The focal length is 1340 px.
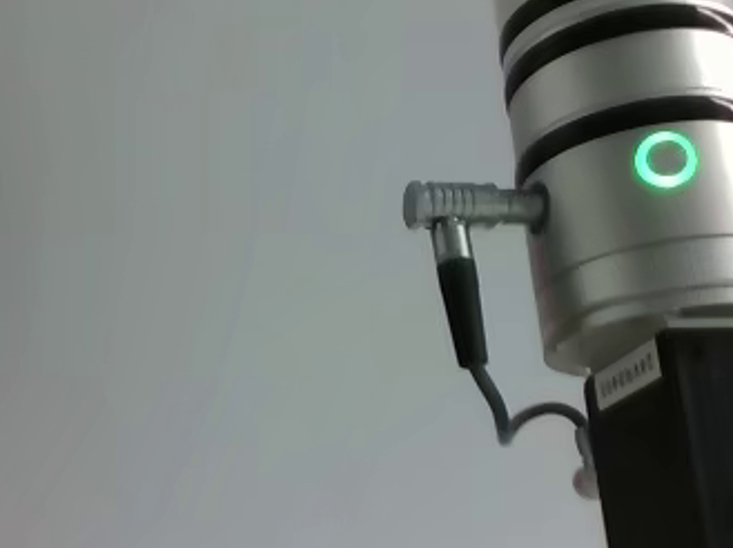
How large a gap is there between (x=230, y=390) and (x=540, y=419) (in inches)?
7.06

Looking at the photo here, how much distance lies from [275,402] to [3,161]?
0.614 ft

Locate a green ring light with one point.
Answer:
[665, 161]

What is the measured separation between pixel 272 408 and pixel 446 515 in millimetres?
130

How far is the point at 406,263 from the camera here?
0.674 meters

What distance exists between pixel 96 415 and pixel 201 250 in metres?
0.098

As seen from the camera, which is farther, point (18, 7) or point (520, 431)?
point (520, 431)

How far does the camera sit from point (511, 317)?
2.315 feet

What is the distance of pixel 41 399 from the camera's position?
638 millimetres

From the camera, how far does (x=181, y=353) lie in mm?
654

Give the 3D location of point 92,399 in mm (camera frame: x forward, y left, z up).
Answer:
(648, 133, -61)

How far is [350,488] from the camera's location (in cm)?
71.9

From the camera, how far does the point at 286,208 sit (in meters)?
0.642

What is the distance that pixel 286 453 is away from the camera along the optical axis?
0.697 m

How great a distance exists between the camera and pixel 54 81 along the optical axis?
1.908 ft

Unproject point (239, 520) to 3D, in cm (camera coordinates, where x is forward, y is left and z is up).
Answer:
(70.4, 6.7, -13.0)
